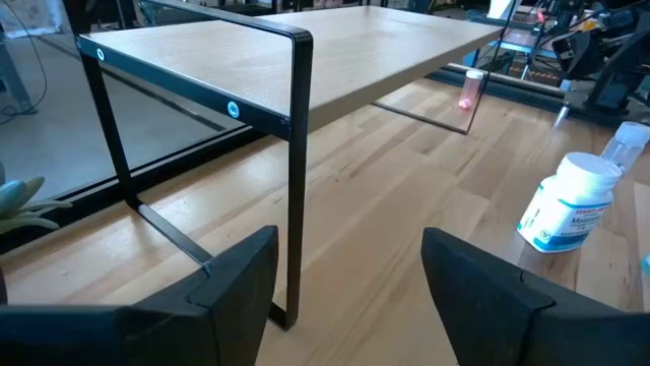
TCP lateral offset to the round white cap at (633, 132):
18.9cm right.
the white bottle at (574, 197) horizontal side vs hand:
Right.
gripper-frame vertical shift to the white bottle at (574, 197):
4.1cm down.
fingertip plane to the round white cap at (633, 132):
11.6cm.
